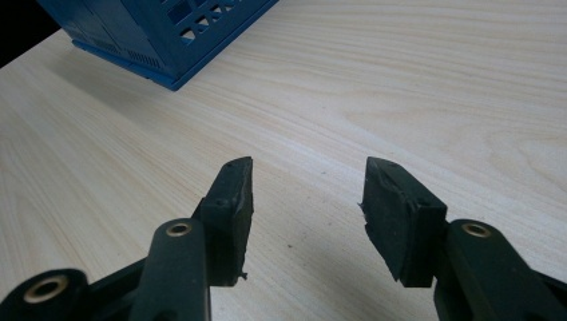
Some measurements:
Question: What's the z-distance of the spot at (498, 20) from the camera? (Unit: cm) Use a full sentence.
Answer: The distance between the lens and the spot at (498, 20) is 19.5 centimeters.

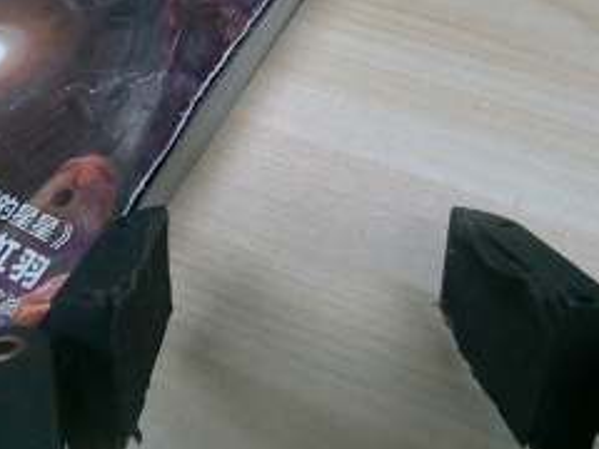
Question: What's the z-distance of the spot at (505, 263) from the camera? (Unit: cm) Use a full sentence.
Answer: The distance between the lens and the spot at (505, 263) is 8.0 centimeters.

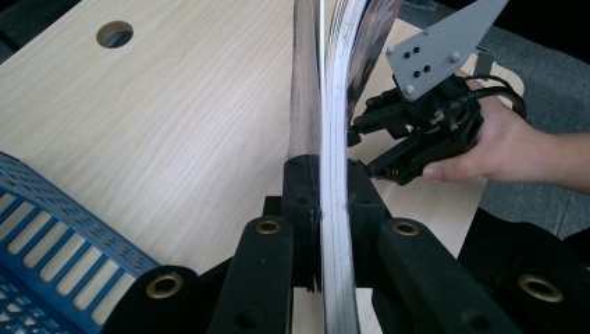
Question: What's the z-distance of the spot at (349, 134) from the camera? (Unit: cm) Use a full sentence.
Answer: The distance between the lens and the spot at (349, 134) is 30.1 centimeters.

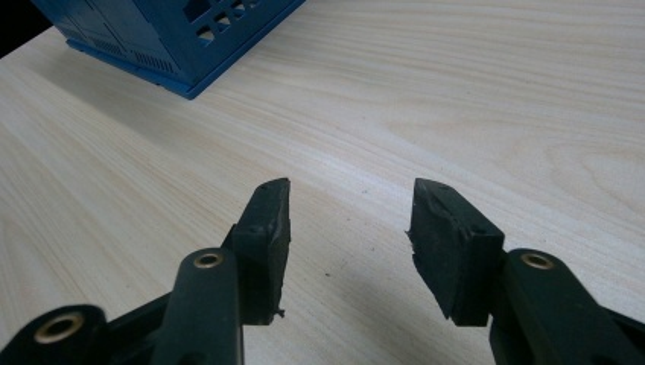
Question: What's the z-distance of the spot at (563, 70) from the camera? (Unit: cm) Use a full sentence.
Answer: The distance between the lens and the spot at (563, 70) is 17.5 centimeters.

